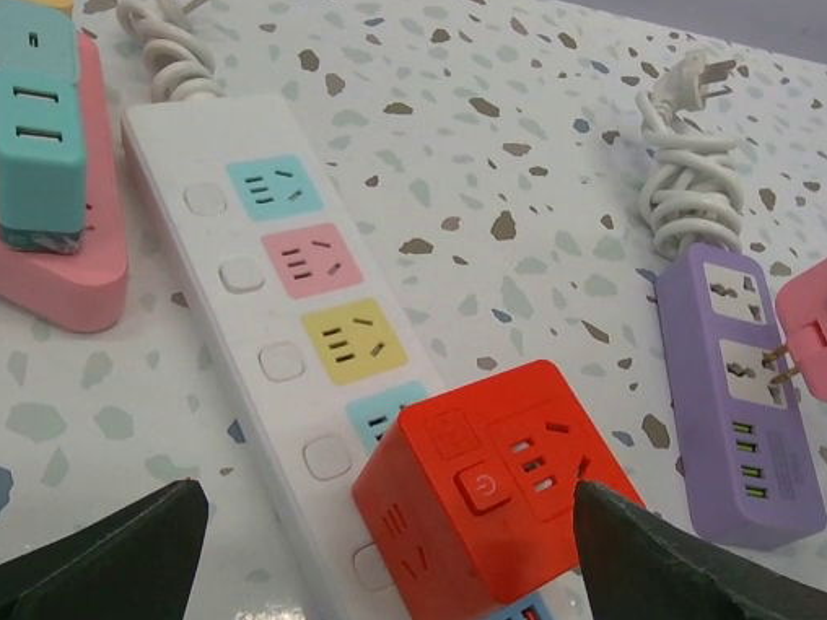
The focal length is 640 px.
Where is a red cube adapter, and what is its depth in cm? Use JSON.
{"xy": [464, 490], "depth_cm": 16.7}
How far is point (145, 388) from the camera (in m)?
0.250
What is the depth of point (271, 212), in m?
0.272
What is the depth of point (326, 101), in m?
0.364
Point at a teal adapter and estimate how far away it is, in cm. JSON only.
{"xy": [33, 44], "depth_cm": 22.1}
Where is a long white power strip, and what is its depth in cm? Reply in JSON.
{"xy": [311, 340], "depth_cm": 24.7}
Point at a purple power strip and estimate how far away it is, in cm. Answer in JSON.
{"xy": [754, 492], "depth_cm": 27.9}
